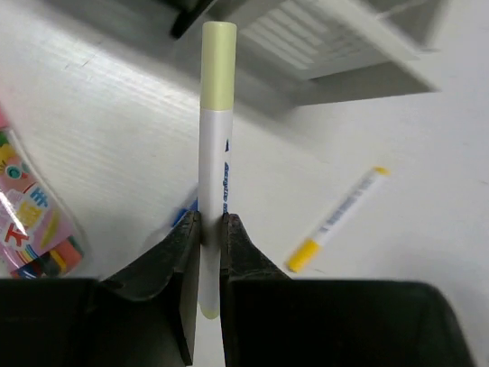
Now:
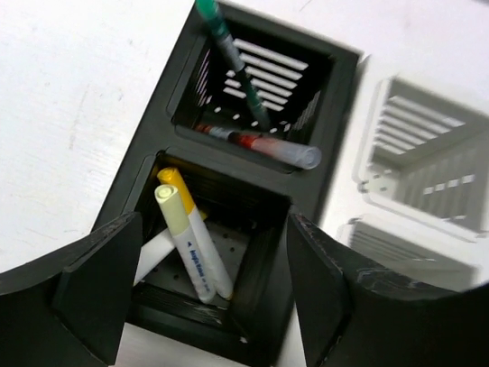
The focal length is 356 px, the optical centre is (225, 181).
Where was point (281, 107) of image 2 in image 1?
out of view
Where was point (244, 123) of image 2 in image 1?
out of view
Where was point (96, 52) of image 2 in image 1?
out of view
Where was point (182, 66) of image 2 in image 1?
out of view
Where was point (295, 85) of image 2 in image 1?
out of view
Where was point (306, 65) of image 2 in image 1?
out of view
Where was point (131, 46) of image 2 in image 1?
out of view
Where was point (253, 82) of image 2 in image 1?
out of view
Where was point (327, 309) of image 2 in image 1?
on the gripper
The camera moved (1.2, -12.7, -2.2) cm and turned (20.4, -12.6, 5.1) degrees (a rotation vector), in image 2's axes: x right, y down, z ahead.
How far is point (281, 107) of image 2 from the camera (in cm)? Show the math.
Same point in image 1: out of view, so can't triangulate
Estimated depth ≈ 28.5 cm
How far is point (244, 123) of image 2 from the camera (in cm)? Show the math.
Same point in image 1: out of view, so can't triangulate
Estimated depth ≈ 31.2 cm
